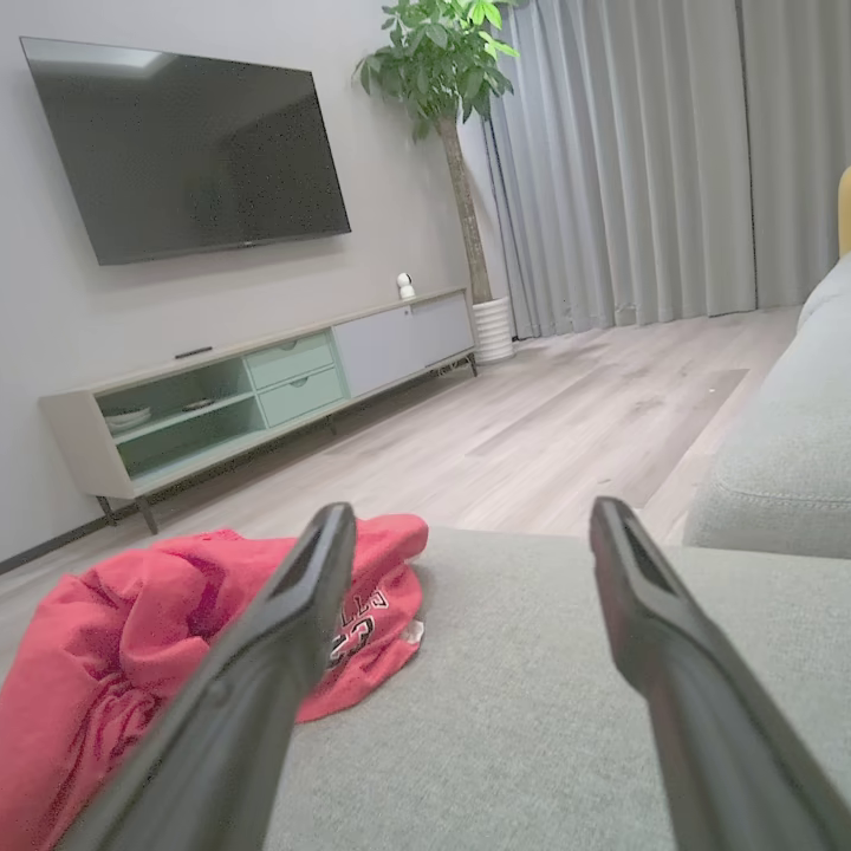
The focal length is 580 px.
Query: Which way, right or left, should you tell someone standing behind the camera and facing the same way to turn so the television is straight ahead?
Result: left
Query: A person faces the camera. To push the television toward the potted tree, which way should they slide it, their right or left?
Result: left
